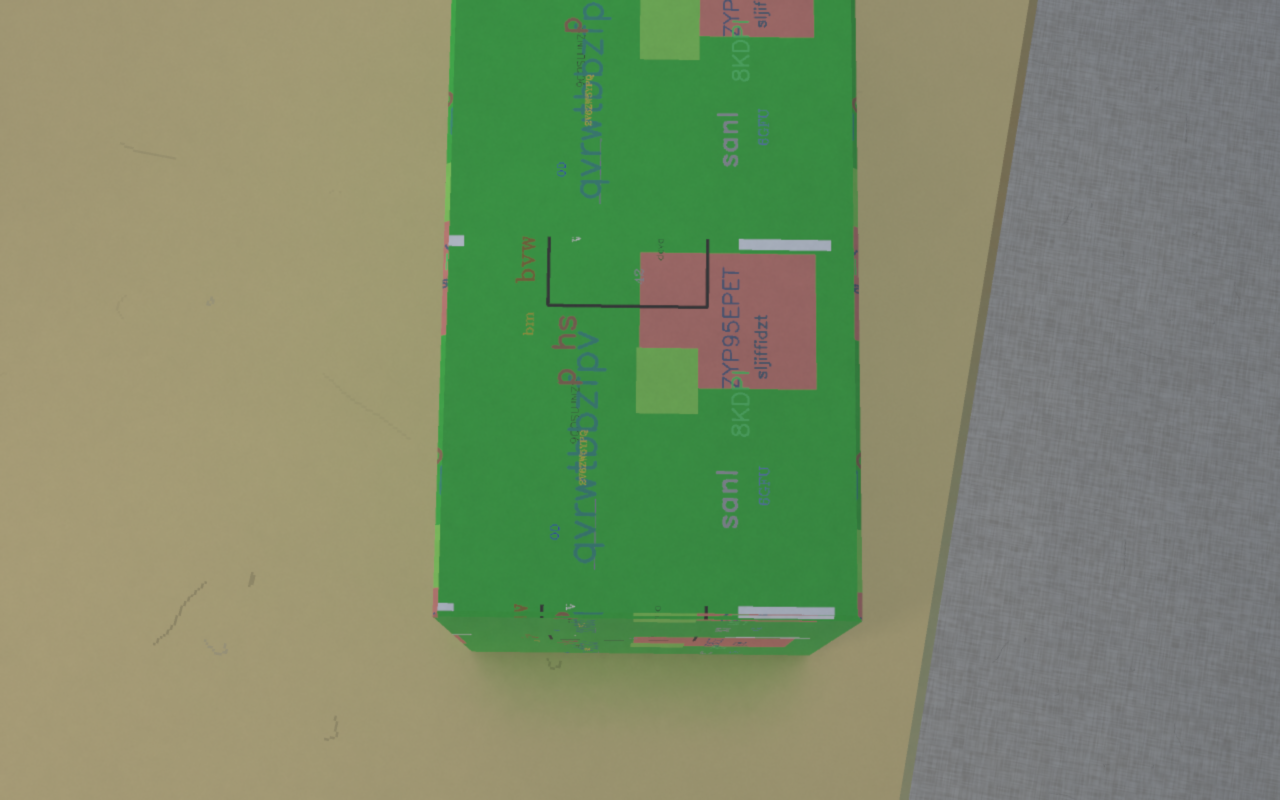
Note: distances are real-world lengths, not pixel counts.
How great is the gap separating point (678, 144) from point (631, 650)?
0.101m

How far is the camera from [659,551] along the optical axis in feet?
0.924

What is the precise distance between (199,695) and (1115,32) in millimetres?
1011

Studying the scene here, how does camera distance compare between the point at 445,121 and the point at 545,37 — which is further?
the point at 445,121

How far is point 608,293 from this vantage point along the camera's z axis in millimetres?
289

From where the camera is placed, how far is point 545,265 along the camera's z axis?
0.290 metres

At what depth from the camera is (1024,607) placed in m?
1.174

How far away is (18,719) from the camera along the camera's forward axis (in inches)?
13.97

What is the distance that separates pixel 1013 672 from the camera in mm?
1166

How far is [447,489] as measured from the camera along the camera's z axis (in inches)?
11.14

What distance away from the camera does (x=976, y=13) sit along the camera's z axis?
1.257 feet

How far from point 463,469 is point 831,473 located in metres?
0.054

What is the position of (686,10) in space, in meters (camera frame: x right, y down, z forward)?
(0.007, -0.060, 0.298)

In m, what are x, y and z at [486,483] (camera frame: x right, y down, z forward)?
(-0.022, 0.012, 0.283)

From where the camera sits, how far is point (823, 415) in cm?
28.6

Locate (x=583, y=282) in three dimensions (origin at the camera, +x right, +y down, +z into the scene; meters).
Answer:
(-0.008, -0.017, 0.289)

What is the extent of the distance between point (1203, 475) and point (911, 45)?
0.867 meters

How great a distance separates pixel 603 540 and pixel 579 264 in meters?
0.041

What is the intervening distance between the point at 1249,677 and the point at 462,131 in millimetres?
980

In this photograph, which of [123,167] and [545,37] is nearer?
[545,37]
